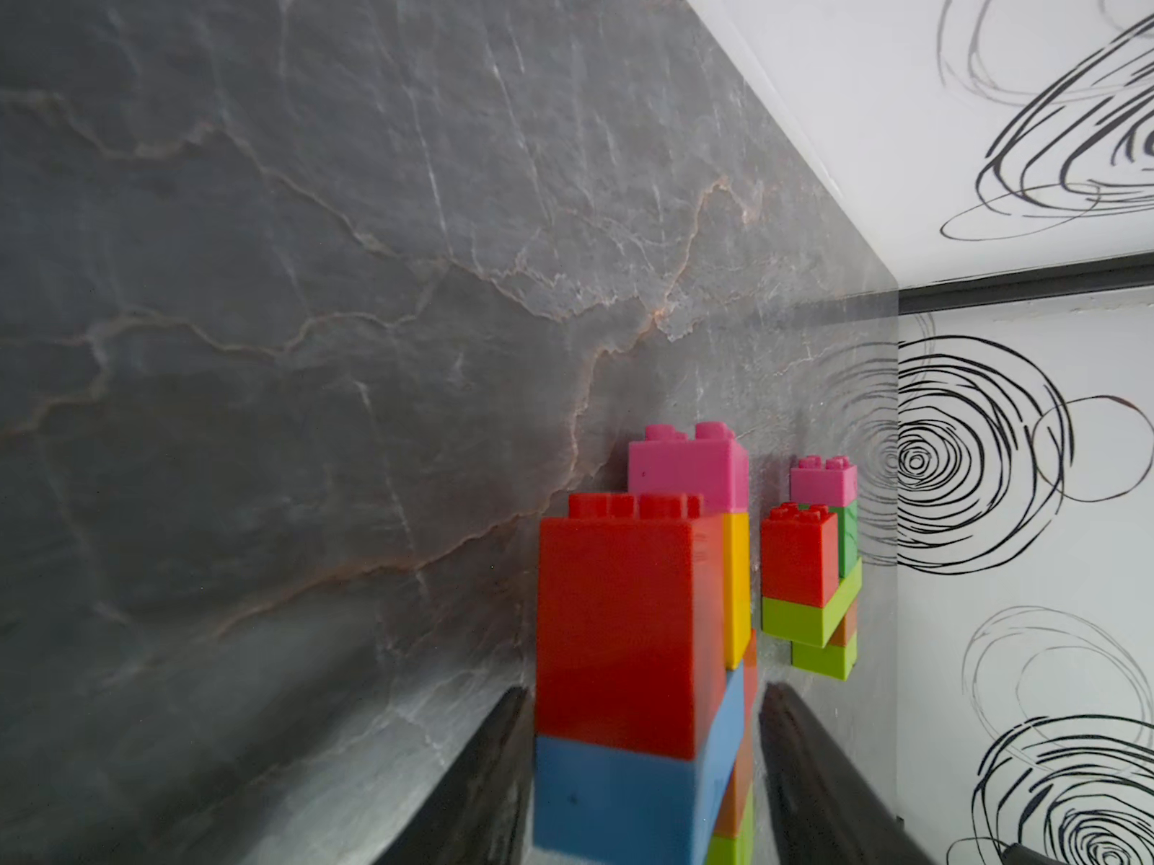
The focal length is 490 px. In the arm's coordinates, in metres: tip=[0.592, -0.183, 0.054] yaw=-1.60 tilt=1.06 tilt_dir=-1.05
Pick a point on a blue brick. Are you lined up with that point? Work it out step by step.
Blue brick: at (624, 806)
Going straight down, the gripper lands at: (647, 710)
Error right in the image ~ -0.010 m
Error up in the image ~ -0.011 m
Image right, in the arm's axes = (cos(yaw), sin(yaw)) = (cos(-1.60), sin(-1.60)) = (-0.029, -1.000)
Image up, in the arm's axes = (-sin(yaw), cos(yaw)) = (1.000, -0.029)
Move = error right * image right + error up * image up = -0.010 * (-0.029, -1.000) + (-0.011) * (1.000, -0.029) = (-0.011, 0.010) m
Goal = tip + move = (0.592, -0.183) + (-0.011, 0.010) = (0.581, -0.173) m
Length of the move = sqrt((-0.011)**2 + 0.010**2) = 0.015 m
Lined up (within 0.02 m)? 0.015 < 0.02, so yes
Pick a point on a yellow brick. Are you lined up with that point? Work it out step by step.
Yellow brick: at (730, 614)
Going straight down, the gripper lands at: (647, 710)
Error right in the image ~ 0.029 m
Error up in the image ~ 0.011 m
Image right, in the arm's axes = (cos(yaw), sin(yaw)) = (cos(-1.60), sin(-1.60)) = (-0.029, -1.000)
Image up, in the arm's axes = (-sin(yaw), cos(yaw)) = (1.000, -0.029)
Move = error right * image right + error up * image up = 0.029 * (-0.029, -1.000) + 0.011 * (1.000, -0.029) = (0.010, -0.029) m
Goal = tip + move = (0.592, -0.183) + (0.010, -0.029) = (0.602, -0.212) m
Length of the move = sqrt(0.010**2 + (-0.029)**2) = 0.031 m
Lined up (within 0.02 m)? 0.031 >= 0.02, so no
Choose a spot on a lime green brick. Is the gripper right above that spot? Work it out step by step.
Lime green brick: at (797, 623)
Going straight down, the gripper lands at: (647, 710)
Error right in the image ~ 0.161 m
Error up in the image ~ -0.035 m, ignoring height (the point only appears above the landing spot because of the viewpoint)
Image right, in the arm's axes = (cos(yaw), sin(yaw)) = (cos(-1.60), sin(-1.60)) = (-0.029, -1.000)
Image up, in the arm's axes = (-sin(yaw), cos(yaw)) = (1.000, -0.029)
Move = error right * image right + error up * image up = 0.161 * (-0.029, -1.000) + (-0.035) * (1.000, -0.029) = (-0.040, -0.160) m
Goal = tip + move = (0.592, -0.183) + (-0.040, -0.160) = (0.552, -0.343) m
Length of the move = sqrt((-0.040)**2 + (-0.160)**2) = 0.165 m
Lined up (within 0.02 m)? 0.165 >= 0.02, so no
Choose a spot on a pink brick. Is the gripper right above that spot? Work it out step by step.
Pink brick: at (672, 463)
Going straight down, the gripper lands at: (647, 710)
Error right in the image ~ 0.041 m
Error up in the image ~ 0.043 m
Image right, in the arm's axes = (cos(yaw), sin(yaw)) = (cos(-1.60), sin(-1.60)) = (-0.029, -1.000)
Image up, in the arm's axes = (-sin(yaw), cos(yaw)) = (1.000, -0.029)
Move = error right * image right + error up * image up = 0.041 * (-0.029, -1.000) + 0.043 * (1.000, -0.029) = (0.042, -0.042) m
Goal = tip + move = (0.592, -0.183) + (0.042, -0.042) = (0.634, -0.225) m
Length of the move = sqrt(0.042**2 + (-0.042)**2) = 0.059 m
Lined up (within 0.02 m)? 0.059 >= 0.02, so no
